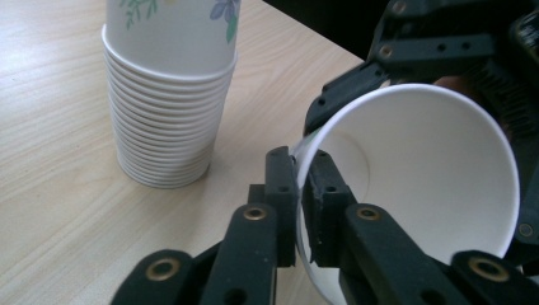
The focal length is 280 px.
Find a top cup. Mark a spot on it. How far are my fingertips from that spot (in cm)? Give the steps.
Where the fingertips would meet: pixel (294, 168), depth ≈ 11.2 cm
Top cup: pixel (170, 36), depth ≈ 12.2 cm
Forward = object depth - fingertip depth = 12.2 - 11.2 = 1.0 cm
Right of the fingertips ≈ -5.4 cm
Down from the fingertips ≈ -5.8 cm
Total distance = √(forward² + right² + down²) = √(1.0² + (-5.4)² + (-5.8)²) = 8.0 cm
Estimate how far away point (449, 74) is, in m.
0.12
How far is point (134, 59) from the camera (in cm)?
13.1
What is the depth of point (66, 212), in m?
0.17
